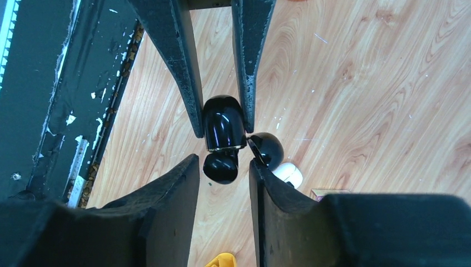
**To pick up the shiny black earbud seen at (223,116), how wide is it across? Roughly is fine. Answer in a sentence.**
Width-wise, the shiny black earbud seen at (223,116) comes in at 0.02 m.

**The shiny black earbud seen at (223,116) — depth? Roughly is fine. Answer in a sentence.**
Seen from the camera, the shiny black earbud seen at (223,116) lies at a depth of 0.12 m.

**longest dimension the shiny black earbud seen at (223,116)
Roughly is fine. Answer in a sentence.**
The maximum extent of the shiny black earbud seen at (223,116) is roughly 0.05 m.

